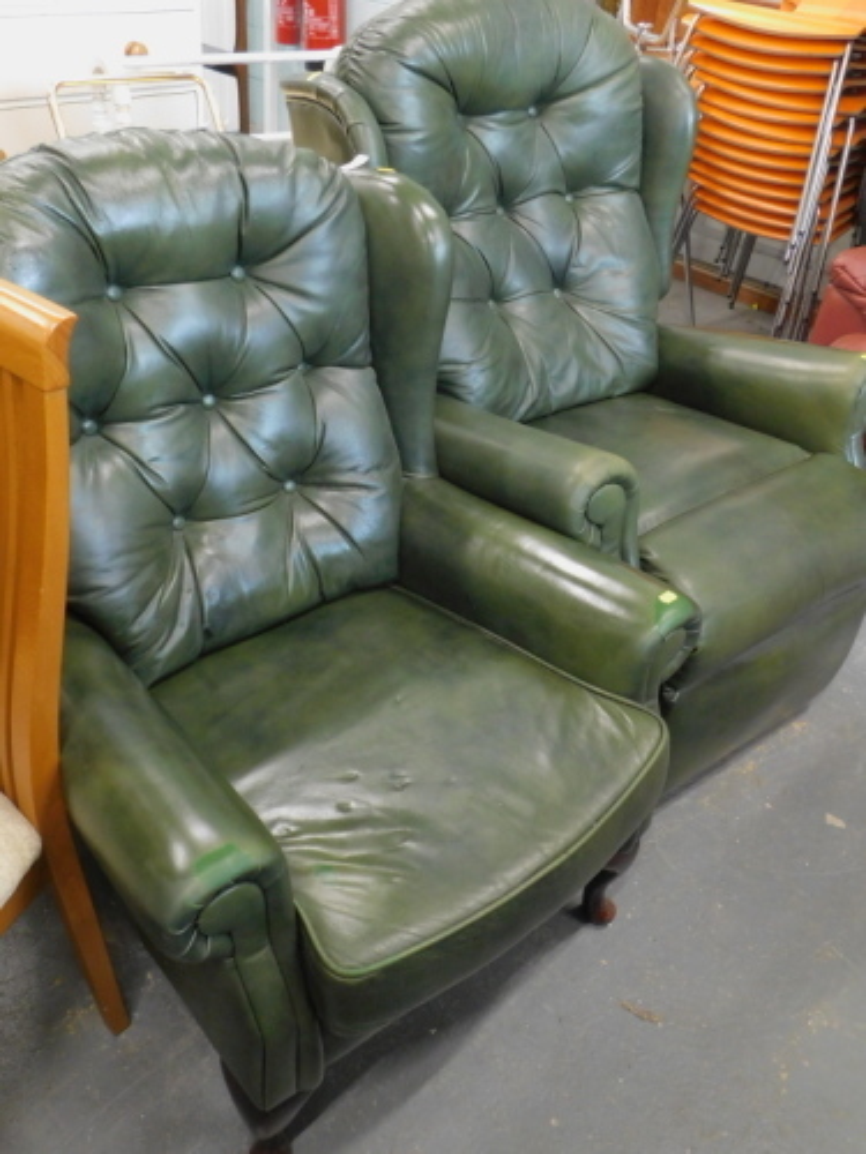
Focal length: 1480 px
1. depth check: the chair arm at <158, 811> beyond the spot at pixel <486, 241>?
no
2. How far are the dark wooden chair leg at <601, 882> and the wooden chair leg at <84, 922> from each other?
My estimate is 0.69 m.
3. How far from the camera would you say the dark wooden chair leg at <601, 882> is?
2.00 m, roughly.
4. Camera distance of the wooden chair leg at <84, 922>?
Depth: 1.77 m.
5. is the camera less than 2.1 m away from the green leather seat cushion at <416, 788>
yes
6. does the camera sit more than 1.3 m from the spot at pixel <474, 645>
yes
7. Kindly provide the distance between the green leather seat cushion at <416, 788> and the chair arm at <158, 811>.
It comes to 0.34 m.
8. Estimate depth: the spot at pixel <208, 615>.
Estimated at 1.86 m.
